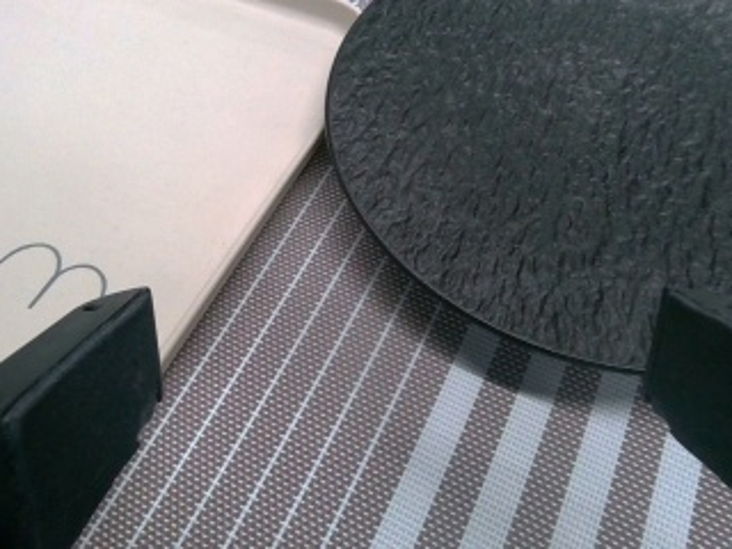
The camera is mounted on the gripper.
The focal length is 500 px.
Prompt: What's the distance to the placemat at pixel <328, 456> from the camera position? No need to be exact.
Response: Around 16 centimeters

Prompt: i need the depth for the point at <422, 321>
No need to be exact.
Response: Around 17 centimeters

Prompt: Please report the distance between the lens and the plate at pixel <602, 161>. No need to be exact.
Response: Around 19 centimeters

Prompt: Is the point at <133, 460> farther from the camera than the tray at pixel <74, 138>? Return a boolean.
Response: False

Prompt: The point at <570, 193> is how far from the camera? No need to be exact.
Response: Around 19 centimeters

